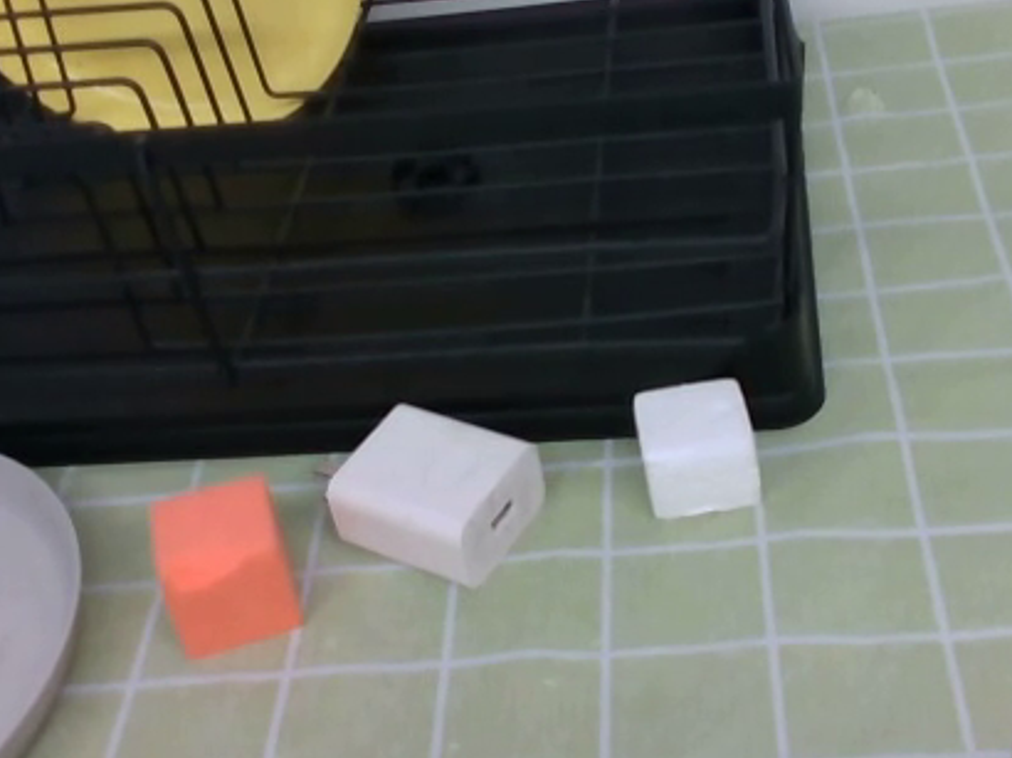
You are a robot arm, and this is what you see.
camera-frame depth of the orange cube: 453 millimetres
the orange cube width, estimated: 37 millimetres
